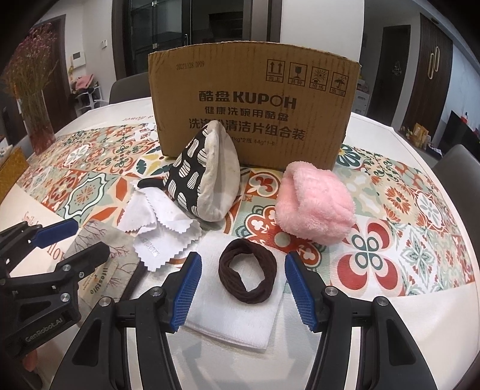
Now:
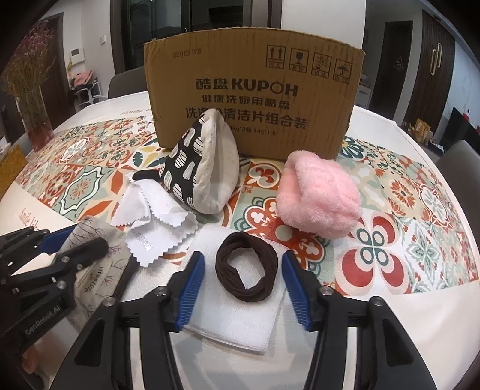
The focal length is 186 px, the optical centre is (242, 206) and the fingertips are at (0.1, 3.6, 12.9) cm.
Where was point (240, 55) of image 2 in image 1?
[241, 69]
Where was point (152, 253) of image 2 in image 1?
[159, 258]
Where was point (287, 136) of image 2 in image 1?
[286, 147]
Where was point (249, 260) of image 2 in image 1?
[249, 264]
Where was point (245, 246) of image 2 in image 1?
[246, 252]
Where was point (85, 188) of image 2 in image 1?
[89, 194]
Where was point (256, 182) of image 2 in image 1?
[255, 191]
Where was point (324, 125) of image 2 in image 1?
[321, 136]
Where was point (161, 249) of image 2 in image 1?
[168, 254]
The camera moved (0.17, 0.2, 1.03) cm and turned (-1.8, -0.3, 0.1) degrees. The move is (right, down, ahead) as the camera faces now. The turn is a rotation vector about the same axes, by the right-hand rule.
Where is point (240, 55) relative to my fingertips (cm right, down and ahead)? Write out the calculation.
Same point in image 1: (241, 69)
Lens distortion: too large to triangulate
Depth ≈ 12.9 cm
Right of the camera ≈ -0.3 cm
Down from the camera ≈ -14.0 cm
Offset = (right, down, depth) - fingertips = (-0.3, -14.0, 12.9) - (0.1, 3.6, 12.9) = (-0.4, -17.6, 0.0) cm
Between the fingers? no
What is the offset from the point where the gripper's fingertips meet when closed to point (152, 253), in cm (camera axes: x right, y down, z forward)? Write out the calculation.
Same point in image 1: (159, 258)
Lens distortion: too large to triangulate
Depth ≈ 12.8 cm
Right of the camera ≈ -7.0 cm
Down from the camera ≈ 3.6 cm
Offset = (right, down, depth) - fingertips = (-7.0, 3.6, 12.8) - (0.1, 3.6, 12.9) = (-7.1, 0.0, -0.1) cm
Between the fingers? no
